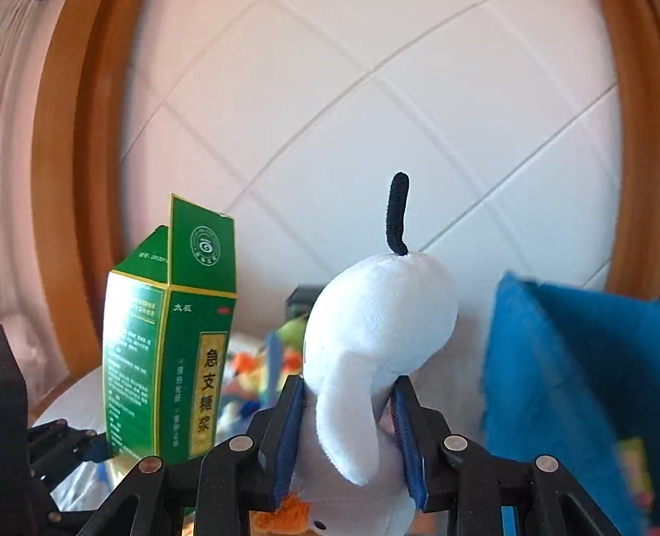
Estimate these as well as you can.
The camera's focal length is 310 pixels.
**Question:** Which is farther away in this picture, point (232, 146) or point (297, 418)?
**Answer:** point (232, 146)

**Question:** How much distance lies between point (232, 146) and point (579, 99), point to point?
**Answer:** about 97.8 cm

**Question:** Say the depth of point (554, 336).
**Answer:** about 28.7 cm

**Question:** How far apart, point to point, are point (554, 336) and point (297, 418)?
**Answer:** about 33.3 cm

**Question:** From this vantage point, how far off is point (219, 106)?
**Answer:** about 71.9 cm

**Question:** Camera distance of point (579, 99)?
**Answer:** about 57.2 cm

